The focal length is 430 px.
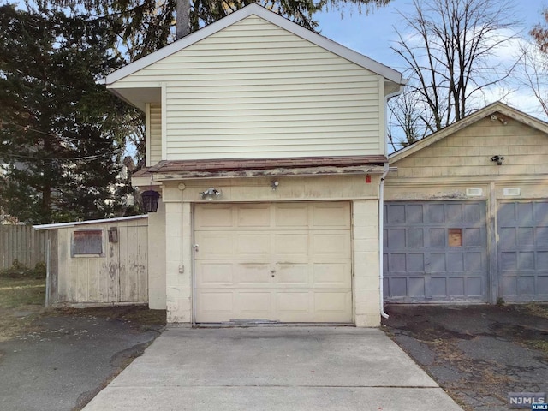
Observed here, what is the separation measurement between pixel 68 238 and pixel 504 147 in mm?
9669

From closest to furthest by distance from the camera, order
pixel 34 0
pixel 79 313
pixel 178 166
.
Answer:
pixel 178 166
pixel 79 313
pixel 34 0

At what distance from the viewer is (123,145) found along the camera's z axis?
1714cm

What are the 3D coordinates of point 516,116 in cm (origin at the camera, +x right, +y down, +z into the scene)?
(508, -187, 889)

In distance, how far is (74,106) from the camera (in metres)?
15.1

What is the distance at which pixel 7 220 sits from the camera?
59.4ft

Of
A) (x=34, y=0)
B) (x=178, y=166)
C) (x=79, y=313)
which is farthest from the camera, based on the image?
(x=34, y=0)

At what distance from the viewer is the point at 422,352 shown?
20.1 ft

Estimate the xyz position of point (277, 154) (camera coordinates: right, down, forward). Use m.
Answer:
(0.07, -0.92, 7.70)

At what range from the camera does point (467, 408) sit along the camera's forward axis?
4.29 meters

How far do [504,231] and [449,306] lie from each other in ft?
6.59

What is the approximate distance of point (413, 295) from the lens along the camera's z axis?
9031 millimetres

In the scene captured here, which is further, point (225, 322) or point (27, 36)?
point (27, 36)

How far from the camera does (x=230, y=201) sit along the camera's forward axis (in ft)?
25.1

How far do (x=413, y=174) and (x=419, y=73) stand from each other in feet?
47.1

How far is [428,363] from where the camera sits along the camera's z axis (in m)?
5.68

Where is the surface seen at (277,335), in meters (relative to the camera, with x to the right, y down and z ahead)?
(0.06, 2.13, 6.98)

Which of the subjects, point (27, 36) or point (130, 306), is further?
point (27, 36)

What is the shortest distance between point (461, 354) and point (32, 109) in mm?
15461

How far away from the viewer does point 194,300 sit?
25.3 ft

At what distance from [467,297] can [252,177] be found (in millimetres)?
5335

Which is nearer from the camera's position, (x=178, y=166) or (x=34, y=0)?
(x=178, y=166)

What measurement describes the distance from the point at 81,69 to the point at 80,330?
1033 cm
